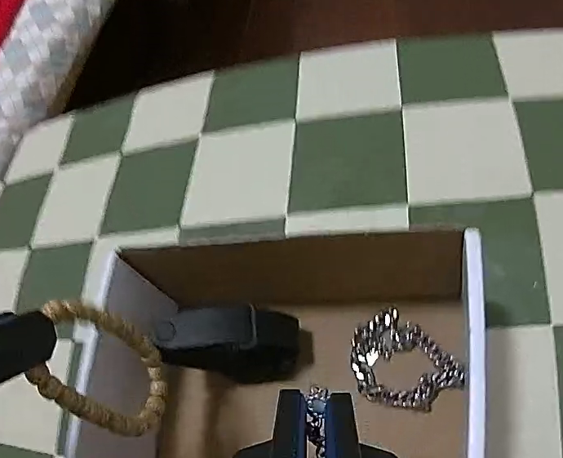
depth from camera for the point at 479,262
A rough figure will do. Roughly 19 centimeters.
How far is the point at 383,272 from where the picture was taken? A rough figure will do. 24 centimeters.
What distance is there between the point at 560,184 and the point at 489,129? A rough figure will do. roughly 6 centimeters
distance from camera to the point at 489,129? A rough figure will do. The camera is 30 centimeters from the point at 489,129.
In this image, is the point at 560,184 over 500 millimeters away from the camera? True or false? false
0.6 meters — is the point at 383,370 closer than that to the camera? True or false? true
